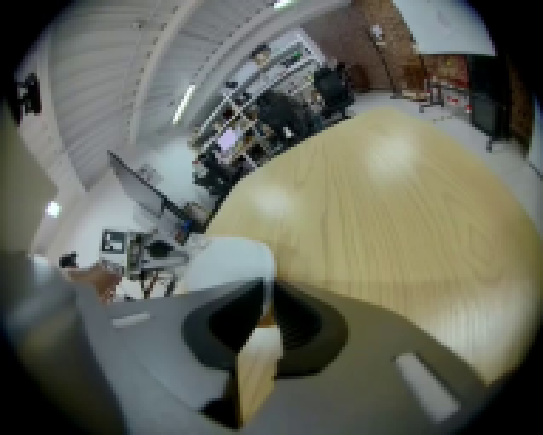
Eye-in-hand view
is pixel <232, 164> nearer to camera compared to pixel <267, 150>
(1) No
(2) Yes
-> (2)
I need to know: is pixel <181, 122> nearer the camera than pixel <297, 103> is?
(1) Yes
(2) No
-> (2)
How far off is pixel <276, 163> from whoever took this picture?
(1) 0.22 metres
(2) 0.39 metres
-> (2)
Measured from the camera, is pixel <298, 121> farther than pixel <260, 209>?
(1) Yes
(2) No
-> (1)
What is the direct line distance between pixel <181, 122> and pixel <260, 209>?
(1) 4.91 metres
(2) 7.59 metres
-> (1)
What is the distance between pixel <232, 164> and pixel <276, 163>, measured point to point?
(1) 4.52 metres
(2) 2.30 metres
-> (2)
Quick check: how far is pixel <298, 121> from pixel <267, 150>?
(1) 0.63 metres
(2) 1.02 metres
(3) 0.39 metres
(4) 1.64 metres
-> (4)
